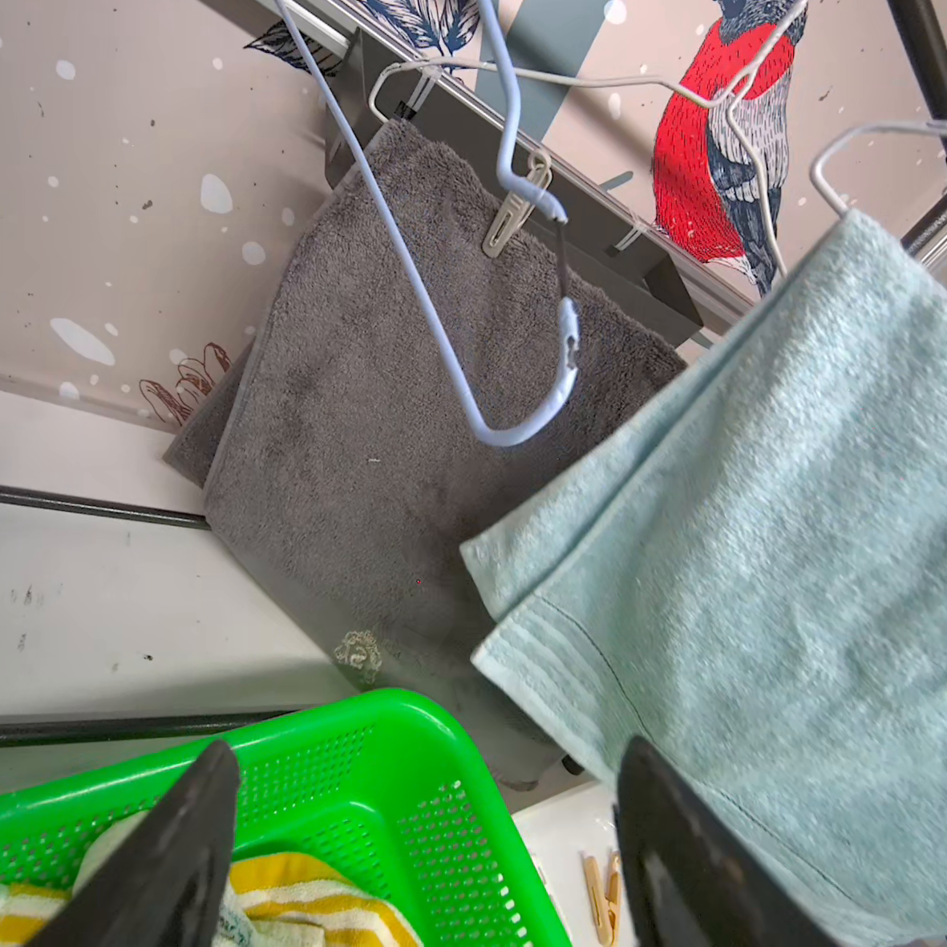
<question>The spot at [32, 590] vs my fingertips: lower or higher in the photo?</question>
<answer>Higher</answer>
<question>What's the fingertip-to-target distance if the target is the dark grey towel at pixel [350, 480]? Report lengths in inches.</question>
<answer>About 14.1 inches</answer>
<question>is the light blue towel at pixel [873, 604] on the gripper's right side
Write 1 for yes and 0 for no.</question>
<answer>1</answer>
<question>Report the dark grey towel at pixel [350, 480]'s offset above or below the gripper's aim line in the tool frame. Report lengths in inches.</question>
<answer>Down by 5.2 inches</answer>
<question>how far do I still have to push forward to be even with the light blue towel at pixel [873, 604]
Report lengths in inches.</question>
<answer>About 5.3 inches</answer>
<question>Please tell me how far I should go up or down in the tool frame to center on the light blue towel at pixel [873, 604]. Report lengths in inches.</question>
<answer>Down by 3.4 inches</answer>
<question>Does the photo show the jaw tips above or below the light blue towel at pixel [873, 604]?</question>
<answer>Below</answer>
